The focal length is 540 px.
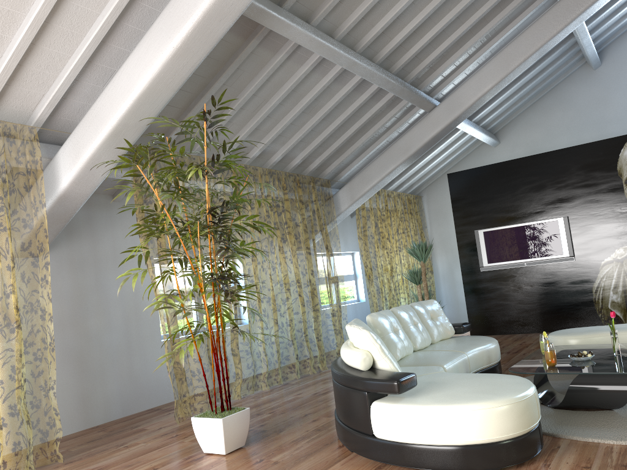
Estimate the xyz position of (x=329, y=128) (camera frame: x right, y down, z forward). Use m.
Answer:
(0.20, -1.34, 6.80)

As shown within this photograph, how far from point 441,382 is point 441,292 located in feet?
23.8

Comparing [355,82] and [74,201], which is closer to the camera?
[74,201]

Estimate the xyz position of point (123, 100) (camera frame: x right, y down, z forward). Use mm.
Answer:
(-1364, -967, 3907)

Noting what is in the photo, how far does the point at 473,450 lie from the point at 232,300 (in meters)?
1.93

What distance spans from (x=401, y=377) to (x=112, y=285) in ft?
11.8

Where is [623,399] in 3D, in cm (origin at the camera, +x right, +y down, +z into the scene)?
(202, 107, 354)

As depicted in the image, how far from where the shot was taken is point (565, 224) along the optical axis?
25.3ft

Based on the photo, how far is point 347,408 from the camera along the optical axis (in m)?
3.45

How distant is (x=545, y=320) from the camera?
7905 millimetres

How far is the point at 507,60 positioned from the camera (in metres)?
6.68

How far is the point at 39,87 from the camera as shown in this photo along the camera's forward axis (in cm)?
410

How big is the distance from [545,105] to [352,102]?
4.66 meters

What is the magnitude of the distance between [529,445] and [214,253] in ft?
7.79

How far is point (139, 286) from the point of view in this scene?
5.88 meters

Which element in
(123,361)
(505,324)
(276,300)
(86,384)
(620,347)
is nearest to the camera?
(620,347)

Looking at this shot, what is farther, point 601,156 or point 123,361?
point 601,156

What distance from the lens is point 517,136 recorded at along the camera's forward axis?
32.0 ft

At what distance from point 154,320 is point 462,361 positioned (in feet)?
10.9

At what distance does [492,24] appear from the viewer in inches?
258

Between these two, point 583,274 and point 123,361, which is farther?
point 583,274

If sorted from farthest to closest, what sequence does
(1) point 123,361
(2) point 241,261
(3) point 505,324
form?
(3) point 505,324
(1) point 123,361
(2) point 241,261

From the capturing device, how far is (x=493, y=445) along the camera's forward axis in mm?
2834
